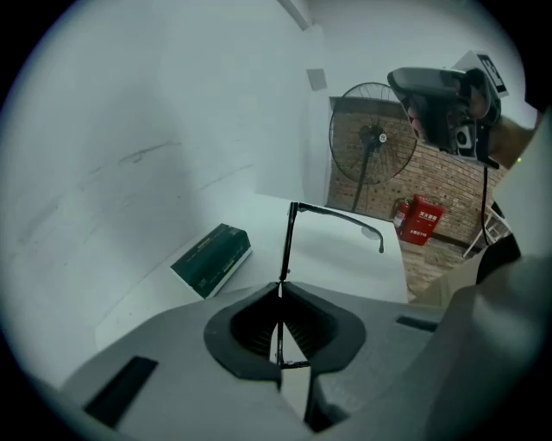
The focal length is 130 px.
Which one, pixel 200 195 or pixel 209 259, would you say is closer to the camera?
pixel 209 259

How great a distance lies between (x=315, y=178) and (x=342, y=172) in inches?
13.86

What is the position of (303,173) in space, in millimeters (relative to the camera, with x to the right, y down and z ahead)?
(250, -438, 1185)

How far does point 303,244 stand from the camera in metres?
0.347

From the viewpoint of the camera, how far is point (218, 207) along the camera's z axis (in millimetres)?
462

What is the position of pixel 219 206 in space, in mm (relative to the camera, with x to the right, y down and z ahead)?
(-215, -50, 465)

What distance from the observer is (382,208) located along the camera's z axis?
136.0 centimetres

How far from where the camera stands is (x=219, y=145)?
1.290 feet

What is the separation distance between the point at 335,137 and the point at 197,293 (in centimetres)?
174.8

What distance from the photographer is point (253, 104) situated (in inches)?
17.84

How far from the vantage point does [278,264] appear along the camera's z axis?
29.9 cm

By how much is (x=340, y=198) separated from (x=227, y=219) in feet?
5.079

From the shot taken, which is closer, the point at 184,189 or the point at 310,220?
the point at 184,189

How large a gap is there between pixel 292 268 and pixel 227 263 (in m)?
0.146

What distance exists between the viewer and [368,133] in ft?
3.060

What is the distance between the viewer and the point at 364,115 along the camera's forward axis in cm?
101.8
